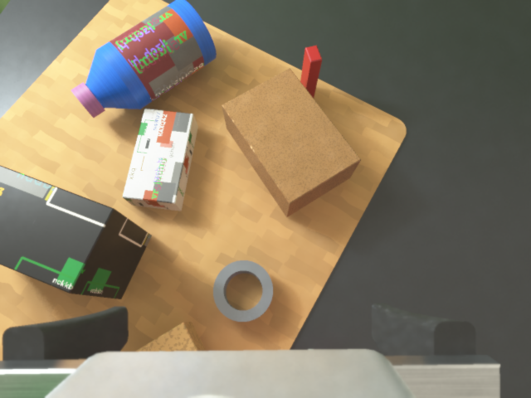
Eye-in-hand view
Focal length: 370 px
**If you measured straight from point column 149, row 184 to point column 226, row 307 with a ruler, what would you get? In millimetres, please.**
125 mm

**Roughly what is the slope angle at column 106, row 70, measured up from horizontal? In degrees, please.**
37 deg

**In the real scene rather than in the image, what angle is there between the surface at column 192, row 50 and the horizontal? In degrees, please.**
62 deg

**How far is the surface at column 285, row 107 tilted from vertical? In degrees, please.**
90 deg

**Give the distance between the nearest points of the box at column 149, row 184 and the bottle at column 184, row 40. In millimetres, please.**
5 mm

